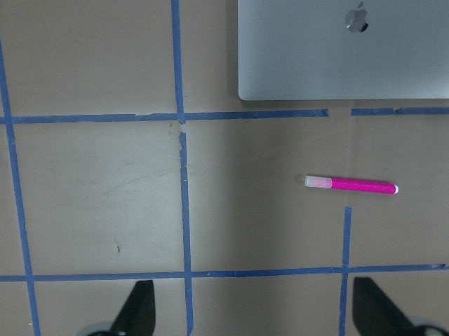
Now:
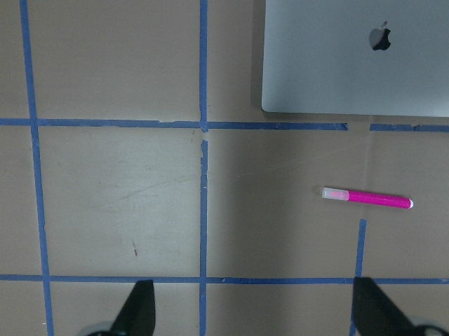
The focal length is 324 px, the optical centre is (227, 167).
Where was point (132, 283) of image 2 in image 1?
[118, 281]
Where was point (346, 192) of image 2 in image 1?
[329, 179]
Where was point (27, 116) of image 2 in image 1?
[2, 115]
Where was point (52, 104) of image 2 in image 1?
[26, 101]
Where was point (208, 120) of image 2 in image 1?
[184, 111]
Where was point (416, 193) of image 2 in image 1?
[401, 178]
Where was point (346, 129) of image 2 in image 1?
[327, 115]
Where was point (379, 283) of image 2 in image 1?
[367, 272]
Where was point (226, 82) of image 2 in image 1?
[202, 71]
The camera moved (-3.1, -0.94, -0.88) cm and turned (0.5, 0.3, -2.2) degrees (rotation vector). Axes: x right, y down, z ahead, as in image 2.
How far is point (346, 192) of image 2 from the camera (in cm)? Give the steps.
Match in image 1: (329, 179)
Lens distortion: small
Without the rotation = (329, 179) rotated by (-0.5, -0.3, 2.2) degrees = (327, 186)
Parallax in x = 327 - 346 = -19 px
Pixels from centre = 327 - 227 = 100 px
Depth = (focal length * move right - pixels from centre * move ahead) / parallax = (324 * (-3.1) - 100 * (-0.88)) / (-19) = (-1004.4 - (-88)) / (-19) = -916.4 / (-19) = 48.2 cm
